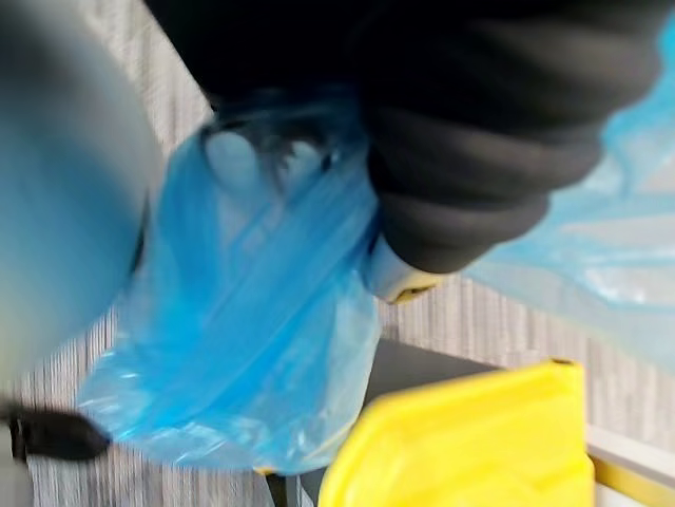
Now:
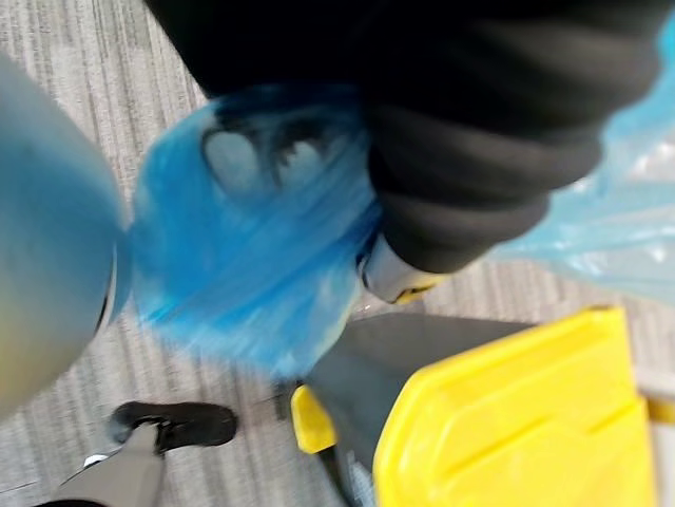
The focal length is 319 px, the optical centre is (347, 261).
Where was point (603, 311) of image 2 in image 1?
[564, 366]
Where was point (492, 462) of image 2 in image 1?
[437, 503]
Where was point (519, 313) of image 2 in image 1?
[488, 355]
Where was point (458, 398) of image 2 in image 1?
[414, 434]
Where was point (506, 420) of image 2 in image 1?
[458, 463]
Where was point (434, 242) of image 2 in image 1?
on the gripper
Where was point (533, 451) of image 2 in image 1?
[479, 498]
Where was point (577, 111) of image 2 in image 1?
on the gripper
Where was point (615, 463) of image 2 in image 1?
out of view
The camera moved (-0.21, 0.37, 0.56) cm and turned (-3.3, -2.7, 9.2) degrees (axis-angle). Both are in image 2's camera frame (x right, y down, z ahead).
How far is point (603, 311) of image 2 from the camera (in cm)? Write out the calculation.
Match in image 1: (564, 366)
Lens distortion: small
With the camera's turn undone = (564, 366) rotated by (3.3, 2.7, -9.2) degrees = (596, 312)
Disparity in x = 596 − 603 = -7 px, too small to triangulate
Depth ≈ 35.8 cm
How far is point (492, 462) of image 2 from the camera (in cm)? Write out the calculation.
Match in image 1: (437, 503)
Lens distortion: small
With the camera's turn undone = (437, 503) rotated by (3.3, 2.7, -9.2) degrees = (485, 461)
Disparity in x = 485 − 492 = -7 px, too small to triangulate
Depth ≈ 24.9 cm
